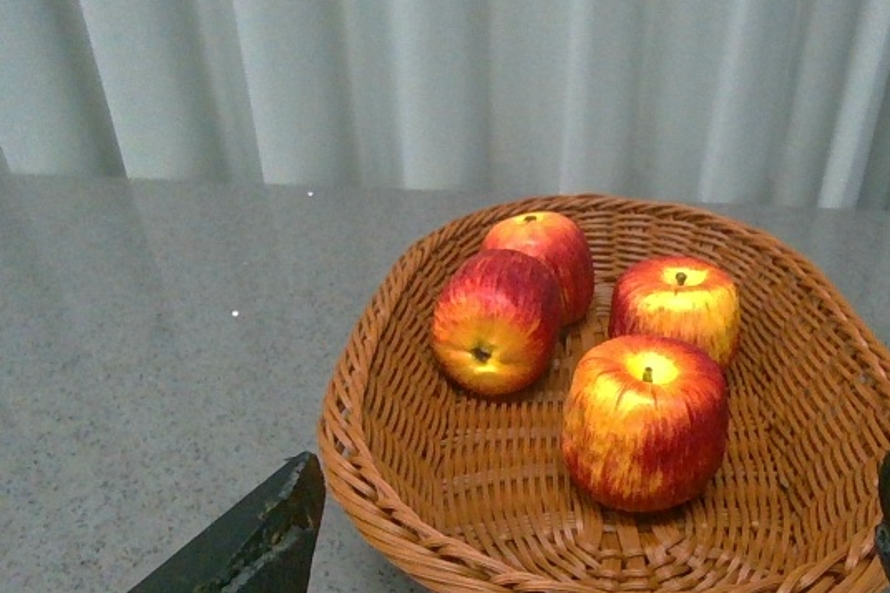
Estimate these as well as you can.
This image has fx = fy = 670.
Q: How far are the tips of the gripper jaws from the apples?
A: Around 6 in, I'd say.
